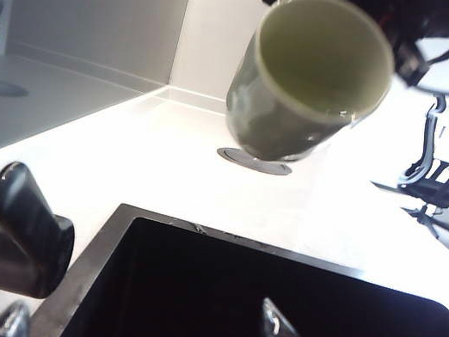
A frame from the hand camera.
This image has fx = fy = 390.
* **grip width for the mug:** 8.9 centimetres.
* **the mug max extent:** 12.5 centimetres.
